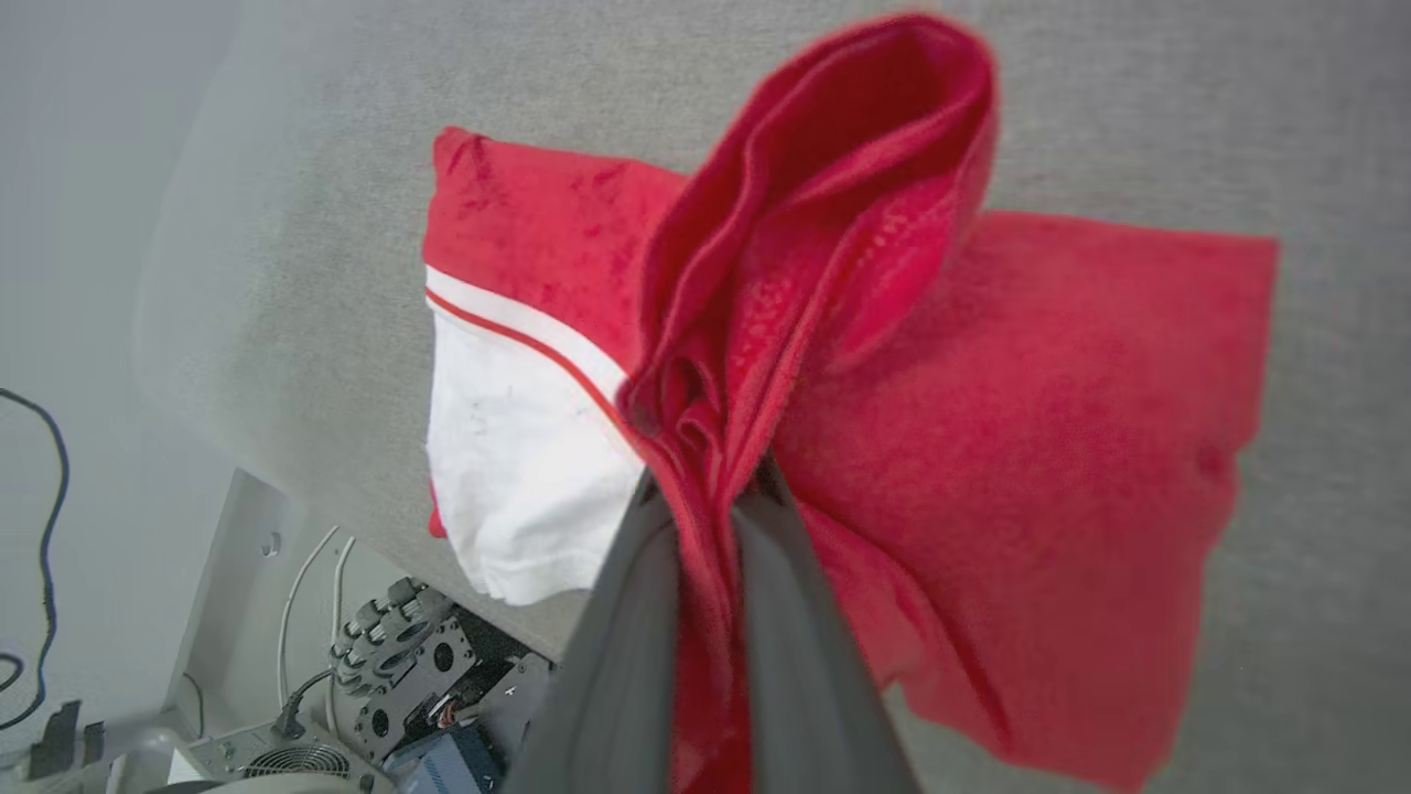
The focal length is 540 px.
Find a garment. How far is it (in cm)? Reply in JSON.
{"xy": [987, 367], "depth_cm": 15.4}
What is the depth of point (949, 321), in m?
0.160
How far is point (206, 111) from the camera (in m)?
0.421
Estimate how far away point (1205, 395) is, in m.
0.136
